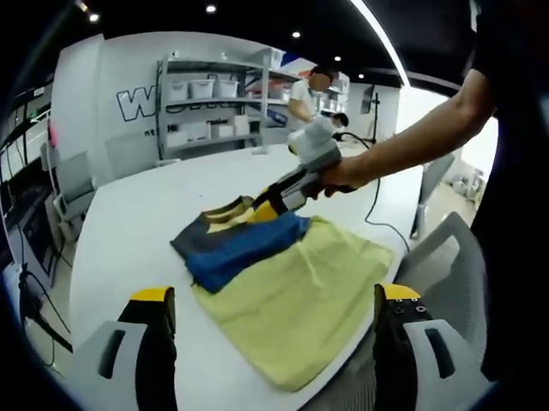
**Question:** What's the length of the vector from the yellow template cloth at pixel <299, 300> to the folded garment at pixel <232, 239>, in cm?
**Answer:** 19.6 centimeters

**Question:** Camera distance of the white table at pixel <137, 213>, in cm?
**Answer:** 46.2 centimeters

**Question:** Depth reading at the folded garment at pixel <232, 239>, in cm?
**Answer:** 38.1 centimeters

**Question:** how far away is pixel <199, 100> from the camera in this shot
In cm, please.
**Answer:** 176.6 centimeters

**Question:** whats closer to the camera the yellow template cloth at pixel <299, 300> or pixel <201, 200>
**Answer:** the yellow template cloth at pixel <299, 300>

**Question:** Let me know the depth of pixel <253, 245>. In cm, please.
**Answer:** 36.9 centimeters

